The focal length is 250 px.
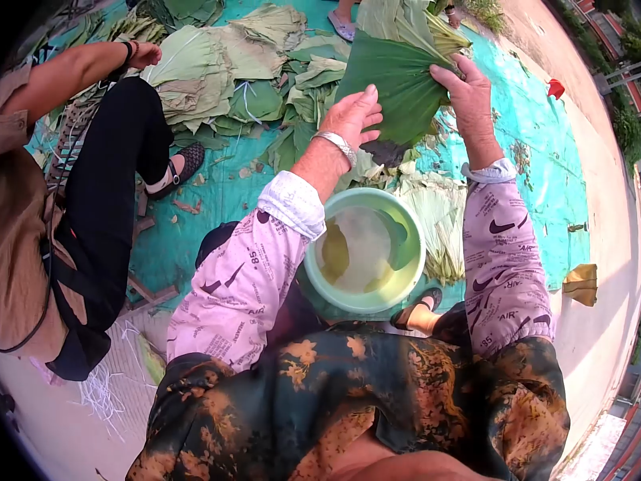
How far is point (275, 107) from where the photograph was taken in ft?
2.266

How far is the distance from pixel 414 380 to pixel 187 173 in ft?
2.479

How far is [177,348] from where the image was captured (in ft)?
0.650

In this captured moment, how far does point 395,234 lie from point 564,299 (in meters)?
1.491

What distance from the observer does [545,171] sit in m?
1.043

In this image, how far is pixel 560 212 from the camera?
104.2 centimetres

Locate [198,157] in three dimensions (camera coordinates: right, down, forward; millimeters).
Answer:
(-385, -255, 666)

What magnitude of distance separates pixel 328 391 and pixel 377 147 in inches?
16.07

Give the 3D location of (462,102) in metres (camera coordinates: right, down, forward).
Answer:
(0.168, -0.168, 0.225)

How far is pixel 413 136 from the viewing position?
355 mm

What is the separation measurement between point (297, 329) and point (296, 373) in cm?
18.4

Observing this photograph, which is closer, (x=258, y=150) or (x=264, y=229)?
(x=264, y=229)

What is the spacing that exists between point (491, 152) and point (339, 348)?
296 mm

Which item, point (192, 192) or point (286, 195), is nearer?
point (286, 195)

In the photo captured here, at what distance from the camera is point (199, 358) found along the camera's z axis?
189mm

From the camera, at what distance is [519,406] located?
10.9 cm

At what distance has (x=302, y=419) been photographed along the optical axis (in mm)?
178

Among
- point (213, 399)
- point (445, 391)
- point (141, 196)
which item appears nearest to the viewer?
point (213, 399)

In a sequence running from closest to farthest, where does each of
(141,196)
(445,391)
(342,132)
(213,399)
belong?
1. (213,399)
2. (445,391)
3. (342,132)
4. (141,196)

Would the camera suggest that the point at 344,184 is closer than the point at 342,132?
No

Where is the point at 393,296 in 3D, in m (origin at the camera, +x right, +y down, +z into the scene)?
(0.206, 0.160, 0.669)

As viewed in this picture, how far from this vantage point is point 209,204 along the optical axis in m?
0.688

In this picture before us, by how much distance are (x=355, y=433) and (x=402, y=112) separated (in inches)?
16.19
